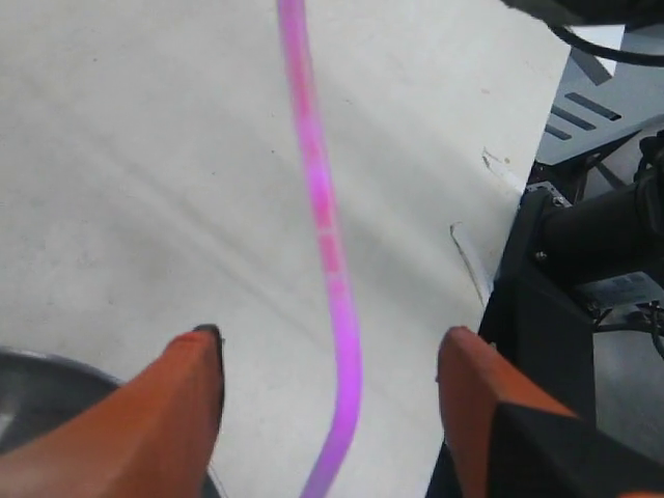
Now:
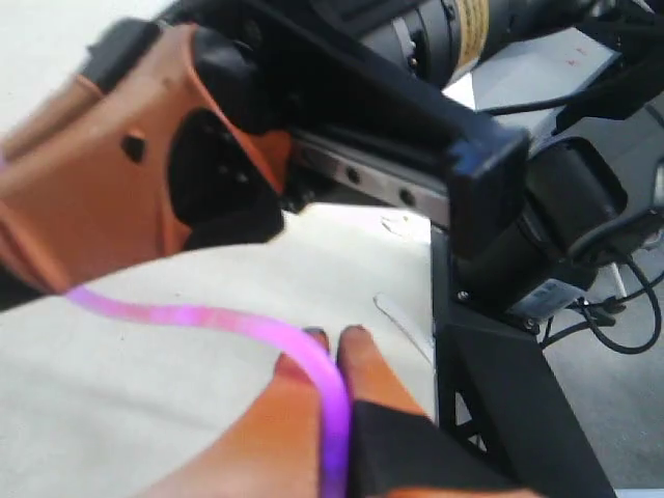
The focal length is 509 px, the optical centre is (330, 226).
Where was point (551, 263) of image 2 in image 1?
[652, 256]
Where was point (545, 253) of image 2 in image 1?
[652, 244]
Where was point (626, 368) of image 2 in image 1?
[623, 381]
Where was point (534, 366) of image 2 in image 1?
[580, 345]
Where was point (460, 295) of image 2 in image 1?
[538, 254]
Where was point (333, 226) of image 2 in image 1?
[435, 140]
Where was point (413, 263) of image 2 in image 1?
[499, 206]
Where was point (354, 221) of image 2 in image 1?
[456, 143]
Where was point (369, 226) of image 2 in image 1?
[470, 154]
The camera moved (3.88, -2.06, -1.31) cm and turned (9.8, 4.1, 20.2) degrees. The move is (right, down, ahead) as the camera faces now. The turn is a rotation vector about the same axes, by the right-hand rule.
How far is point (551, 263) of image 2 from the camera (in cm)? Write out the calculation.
Match in image 1: (652, 256)
Lens distortion: small
Without the rotation = (652, 256) rotated by (-9.8, -4.1, -20.2) degrees = (611, 236)
Parallax in x = 611 - 551 = 60 px
Pixels from centre = 611 - 330 = 281 px
Depth = (focal length * move right - pixels from centre * move ahead) / parallax = (509 * 3.88 - 281 * (-1.31)) / 60 = (1974.92 - (-368.11)) / 60 = 2343.03 / 60 = 39.1 cm
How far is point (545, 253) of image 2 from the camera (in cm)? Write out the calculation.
Match in image 1: (652, 244)
Lens distortion: small
Without the rotation = (652, 244) rotated by (-9.8, -4.1, -20.2) degrees = (606, 225)
Parallax in x = 606 - 545 = 61 px
Pixels from centre = 606 - 330 = 276 px
Depth = (focal length * move right - pixels from centre * move ahead) / parallax = (509 * 3.88 - 276 * (-1.31)) / 61 = (1974.92 - (-361.56)) / 61 = 2336.48 / 61 = 38.3 cm
